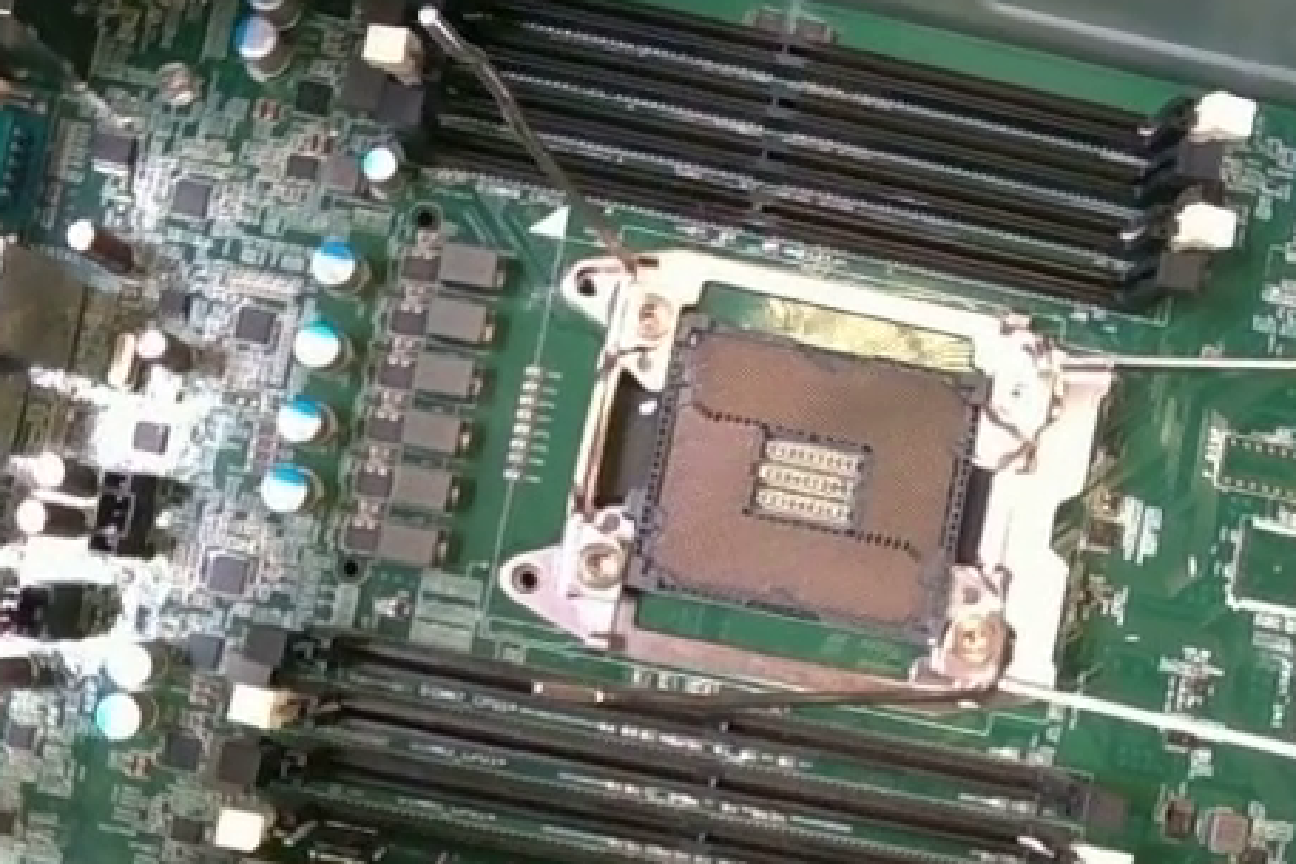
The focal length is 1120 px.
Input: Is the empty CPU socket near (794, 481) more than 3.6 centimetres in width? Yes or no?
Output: Yes.
